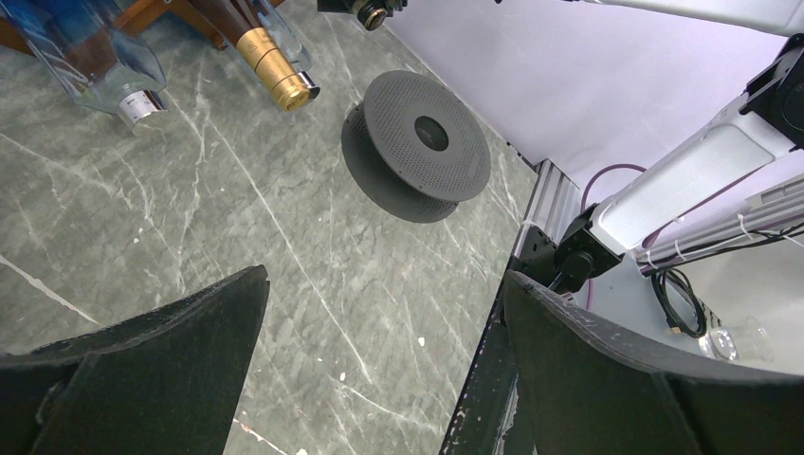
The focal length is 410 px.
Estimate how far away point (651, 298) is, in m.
0.791
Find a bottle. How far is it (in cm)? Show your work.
Pixel: (101, 62)
Opposite edges: (54, 76), (117, 28)
Apparent size = √((117 - 54)² + (76 - 28)²) = 79 px
Real size ≈ 5.9 cm
Distance from the camera = focal length × real size / apparent size = 410 × 5.9 / 79 = 30.6 cm
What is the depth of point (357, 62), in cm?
61.5
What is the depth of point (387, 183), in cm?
52.9
